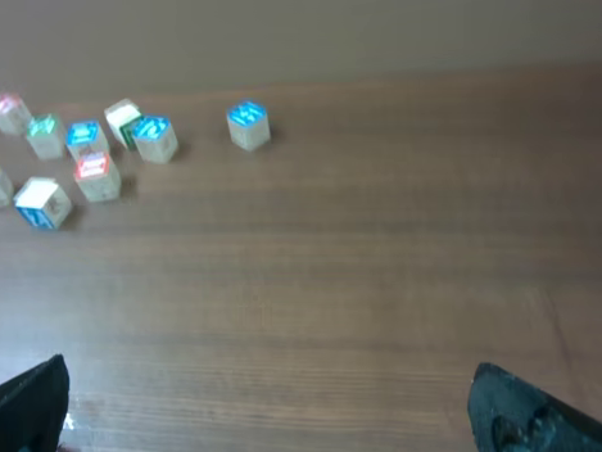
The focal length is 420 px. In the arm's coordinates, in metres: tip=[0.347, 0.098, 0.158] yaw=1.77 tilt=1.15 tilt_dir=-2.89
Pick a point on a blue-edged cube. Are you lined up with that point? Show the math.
Blue-edged cube: at (249, 127)
Where the gripper would land if lowered straight down: below the picture
Offset right in the picture ≈ -0.037 m
Offset up in the picture ≈ 0.302 m
Picture right, in the arm's axes = (cos(yaw), sin(yaw)) = (cos(1.77), sin(1.77)) = (-0.198, 0.980)
Picture up, in the arm's axes = (-sin(yaw), cos(yaw)) = (-0.980, -0.198)
Move = offset right × picture right + offset up × picture up = -0.037 × (-0.198, 0.980) + 0.302 × (-0.980, -0.198) = (-0.289, -0.096) m
New position = tip + move = (0.347, 0.098) + (-0.289, -0.096) = (0.058, 0.002) m
Length of the move = √((-0.289)² + (-0.096)²) = 0.305 m
Lined up (within 0.02 m)? 0.305 ≥ 0.02, so no
